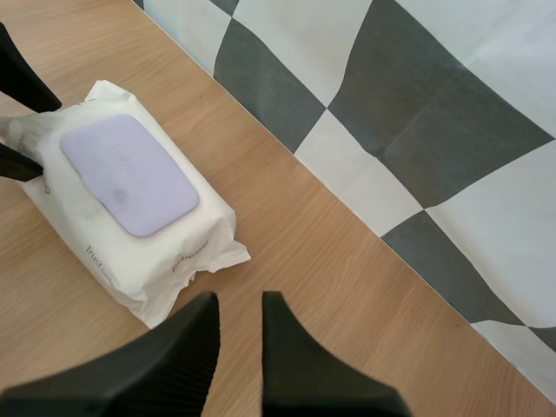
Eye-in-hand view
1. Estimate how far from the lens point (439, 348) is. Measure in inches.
15.5
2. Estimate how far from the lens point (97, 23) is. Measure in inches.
16.9
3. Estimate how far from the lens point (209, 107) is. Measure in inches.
17.0
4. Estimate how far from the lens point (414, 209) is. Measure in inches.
14.7
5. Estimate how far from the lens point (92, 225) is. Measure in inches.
10.2
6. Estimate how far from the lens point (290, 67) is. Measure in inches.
14.9
